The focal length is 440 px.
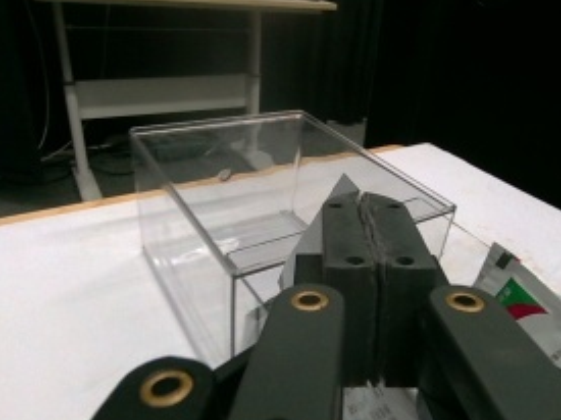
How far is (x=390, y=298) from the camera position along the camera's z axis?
7.8 cm

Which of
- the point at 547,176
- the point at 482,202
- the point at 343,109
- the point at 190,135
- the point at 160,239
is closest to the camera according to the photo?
the point at 160,239

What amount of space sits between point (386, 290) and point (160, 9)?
1.867 meters

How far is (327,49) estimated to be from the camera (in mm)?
2214

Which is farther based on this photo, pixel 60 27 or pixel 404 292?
pixel 60 27

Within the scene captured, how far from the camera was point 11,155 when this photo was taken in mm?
1502

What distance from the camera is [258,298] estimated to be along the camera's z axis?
21.2 centimetres

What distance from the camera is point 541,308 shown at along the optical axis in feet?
0.669

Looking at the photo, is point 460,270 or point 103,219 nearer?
point 460,270

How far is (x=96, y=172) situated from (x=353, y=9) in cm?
139.6

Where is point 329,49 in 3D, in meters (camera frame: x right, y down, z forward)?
(0.249, -0.806, 2.208)

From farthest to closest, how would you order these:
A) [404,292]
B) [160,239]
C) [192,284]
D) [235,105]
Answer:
1. [235,105]
2. [160,239]
3. [192,284]
4. [404,292]

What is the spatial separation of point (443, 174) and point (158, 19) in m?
1.493

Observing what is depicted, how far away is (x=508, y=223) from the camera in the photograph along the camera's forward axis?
482 mm

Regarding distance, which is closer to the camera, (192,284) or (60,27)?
(192,284)

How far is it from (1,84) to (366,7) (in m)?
1.574

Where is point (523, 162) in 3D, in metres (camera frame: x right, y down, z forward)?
(0.615, -0.121, 1.071)

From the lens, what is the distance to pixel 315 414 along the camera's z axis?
4.9 centimetres

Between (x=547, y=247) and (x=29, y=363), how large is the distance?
0.467m

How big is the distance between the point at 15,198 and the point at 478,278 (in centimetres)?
170.1

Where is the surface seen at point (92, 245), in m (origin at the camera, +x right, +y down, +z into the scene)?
(-0.161, 0.031, 0.396)

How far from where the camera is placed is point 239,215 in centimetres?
42.9

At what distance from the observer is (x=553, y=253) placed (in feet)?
1.424
